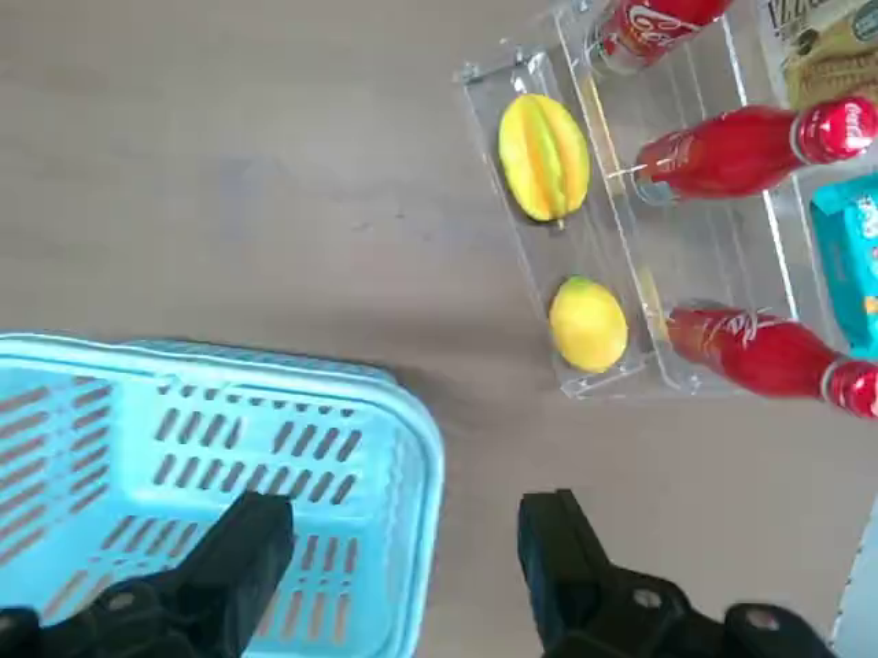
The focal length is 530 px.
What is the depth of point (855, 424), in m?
0.552
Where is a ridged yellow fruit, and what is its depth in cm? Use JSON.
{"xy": [542, 155], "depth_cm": 42.4}
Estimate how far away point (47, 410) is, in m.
0.402
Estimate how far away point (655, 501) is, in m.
0.554
